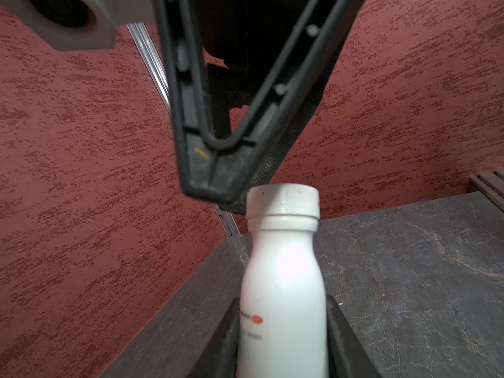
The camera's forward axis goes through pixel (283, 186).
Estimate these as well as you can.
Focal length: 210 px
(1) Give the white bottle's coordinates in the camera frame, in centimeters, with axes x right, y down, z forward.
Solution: 0.0, 4.8, 6.7
